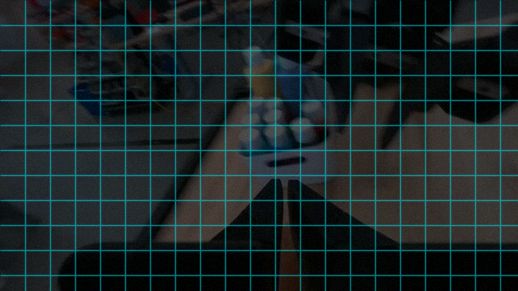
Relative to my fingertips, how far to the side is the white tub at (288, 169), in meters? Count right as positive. +0.03
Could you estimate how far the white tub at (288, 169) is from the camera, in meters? 0.37
